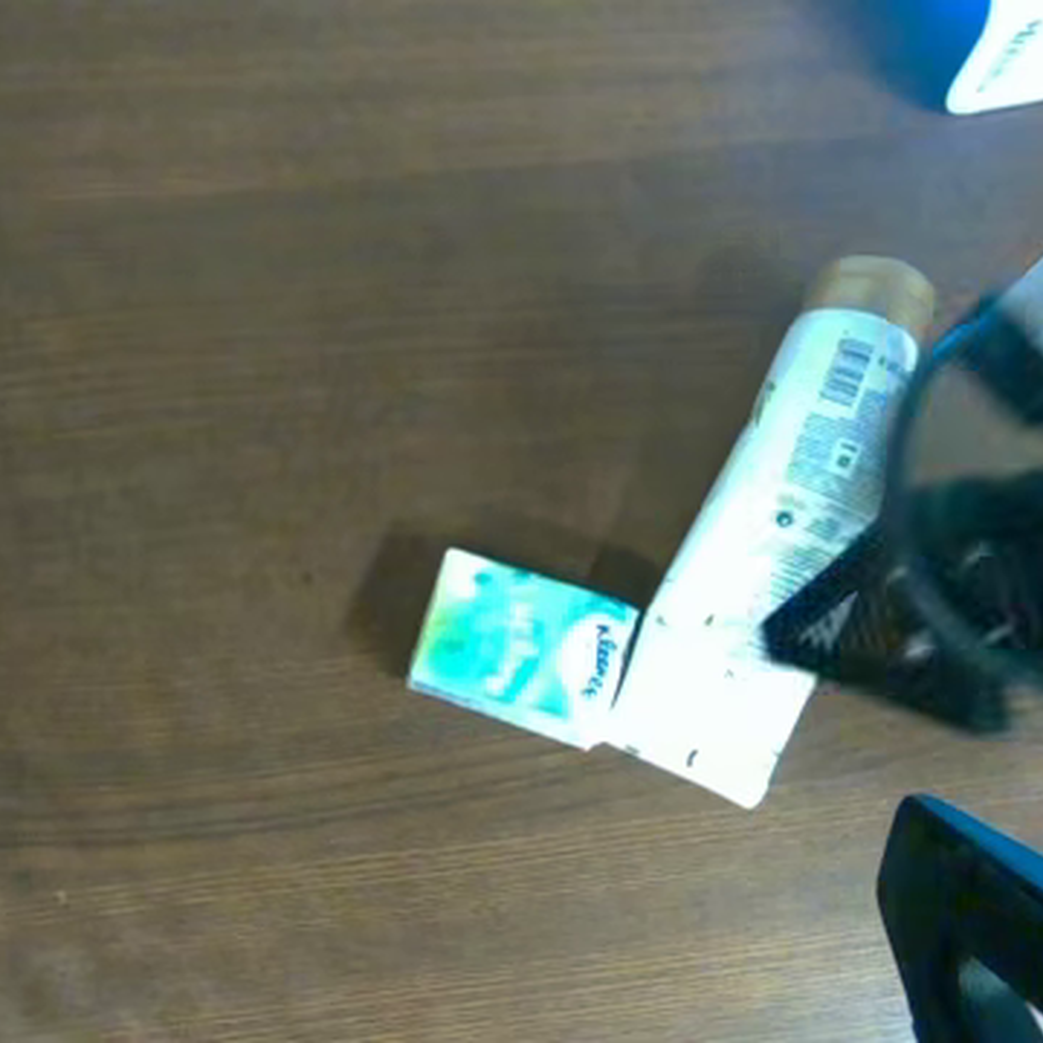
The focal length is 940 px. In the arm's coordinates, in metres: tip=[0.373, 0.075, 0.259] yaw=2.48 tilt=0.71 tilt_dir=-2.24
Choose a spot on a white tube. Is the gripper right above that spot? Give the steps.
White tube: pixel (792, 476)
Spot straight below the gripper: (413, 794)
Offset right in the image ~ 0.139 m
Offset up in the image ~ 0.115 m
Image right, in the arm's axes = (cos(yaw), sin(yaw)) = (cos(2.48), sin(2.48)) = (-0.789, 0.614)
Image up, in the arm's axes = (-sin(yaw), cos(yaw)) = (-0.614, -0.789)
Move = offset right * image right + offset up * image up = 0.139 * (-0.789, 0.614) + 0.115 * (-0.614, -0.789) = (-0.180, -0.005) m
Target = tip + move = (0.373, 0.075) + (-0.180, -0.005) = (0.193, 0.070) m
Length of the move = sqrt((-0.180)**2 + (-0.005)**2) = 0.180 m
Lined up (within 0.02 m)? 0.180 >= 0.02, so no
